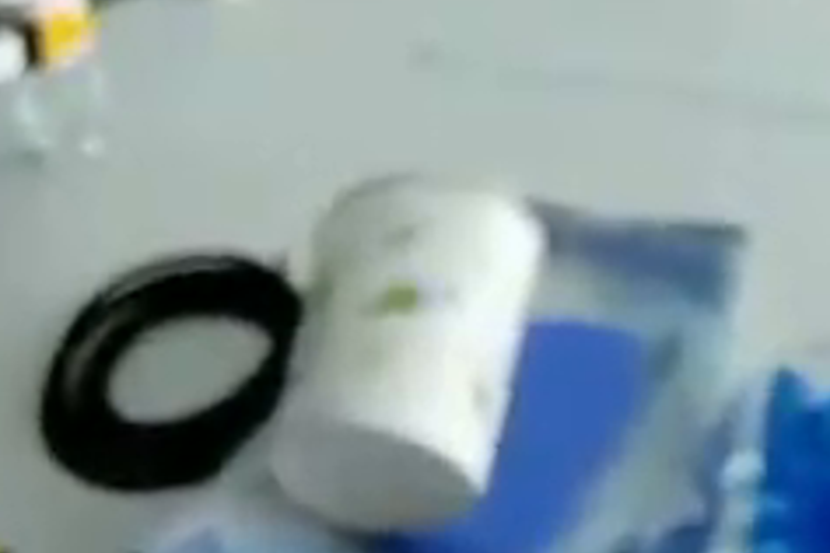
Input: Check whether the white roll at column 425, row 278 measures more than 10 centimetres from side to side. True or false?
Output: false
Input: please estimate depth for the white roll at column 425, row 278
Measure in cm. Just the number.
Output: 18.4
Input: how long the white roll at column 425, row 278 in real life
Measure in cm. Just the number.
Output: 9.4
